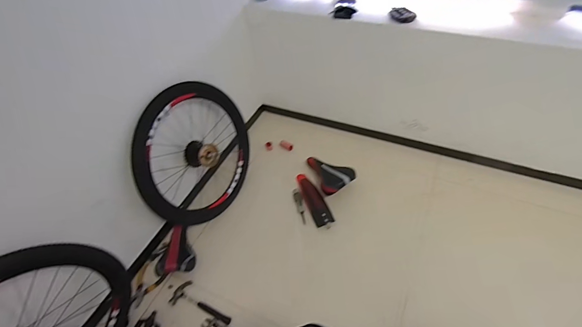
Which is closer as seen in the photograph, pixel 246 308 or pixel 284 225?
pixel 246 308

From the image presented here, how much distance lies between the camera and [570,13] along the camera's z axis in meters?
1.037

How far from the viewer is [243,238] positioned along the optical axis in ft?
4.072

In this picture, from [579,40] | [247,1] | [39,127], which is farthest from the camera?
[247,1]

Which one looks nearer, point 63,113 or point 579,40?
point 63,113

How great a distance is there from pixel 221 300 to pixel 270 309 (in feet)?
0.573

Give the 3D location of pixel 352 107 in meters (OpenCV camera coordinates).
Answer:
(0.304, -0.274, 1.563)

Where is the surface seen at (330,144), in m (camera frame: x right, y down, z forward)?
(0.191, -0.090, 1.549)

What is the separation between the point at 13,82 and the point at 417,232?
4.069 ft

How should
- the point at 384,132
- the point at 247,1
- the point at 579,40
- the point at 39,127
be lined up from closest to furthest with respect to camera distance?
1. the point at 39,127
2. the point at 579,40
3. the point at 247,1
4. the point at 384,132

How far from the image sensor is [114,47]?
0.931 meters

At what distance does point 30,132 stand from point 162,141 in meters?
0.387

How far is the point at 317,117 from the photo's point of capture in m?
1.701

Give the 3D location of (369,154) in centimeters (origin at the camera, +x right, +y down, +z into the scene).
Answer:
(36.7, -4.1, 148.8)

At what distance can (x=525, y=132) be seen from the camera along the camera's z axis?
1.312m

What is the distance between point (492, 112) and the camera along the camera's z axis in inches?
51.22

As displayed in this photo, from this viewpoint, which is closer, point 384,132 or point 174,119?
point 174,119

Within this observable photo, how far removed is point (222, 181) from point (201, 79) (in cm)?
41.6

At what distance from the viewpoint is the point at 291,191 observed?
138.8cm

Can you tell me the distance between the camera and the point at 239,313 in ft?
3.503

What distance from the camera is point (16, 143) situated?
0.682 m

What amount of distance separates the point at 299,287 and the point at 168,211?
1.816 feet

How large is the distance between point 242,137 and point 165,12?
0.534 m
